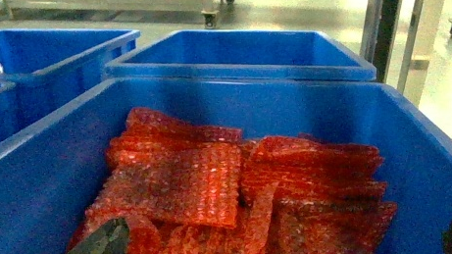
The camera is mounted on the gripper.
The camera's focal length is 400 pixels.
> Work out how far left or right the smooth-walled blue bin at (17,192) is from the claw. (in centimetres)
From here, 18.5 centimetres to the left.
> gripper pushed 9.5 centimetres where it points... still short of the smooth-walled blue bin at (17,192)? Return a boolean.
true
